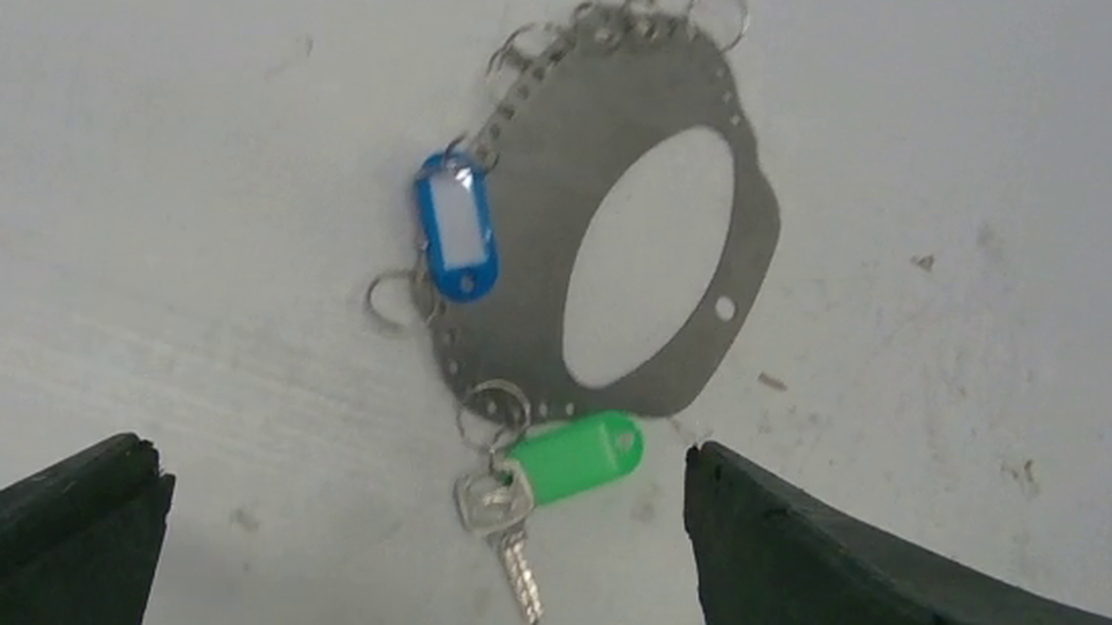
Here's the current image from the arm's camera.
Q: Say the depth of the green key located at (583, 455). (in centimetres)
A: 29 centimetres
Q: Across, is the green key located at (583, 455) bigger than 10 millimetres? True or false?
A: True
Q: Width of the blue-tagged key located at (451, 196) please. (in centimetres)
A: 2 centimetres
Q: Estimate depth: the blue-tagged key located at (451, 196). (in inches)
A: 11 inches
